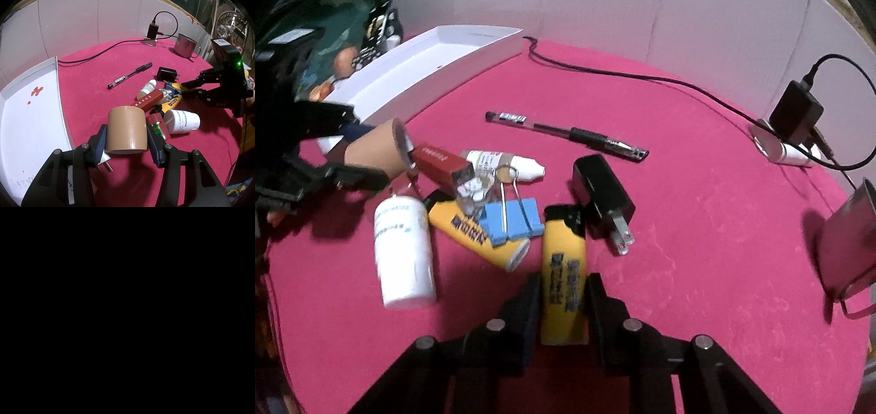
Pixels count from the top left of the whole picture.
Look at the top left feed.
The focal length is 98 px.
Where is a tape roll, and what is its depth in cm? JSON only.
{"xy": [126, 131], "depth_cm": 9.1}
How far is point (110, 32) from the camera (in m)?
0.305
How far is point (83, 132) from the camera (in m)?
0.133
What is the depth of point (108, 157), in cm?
10.0
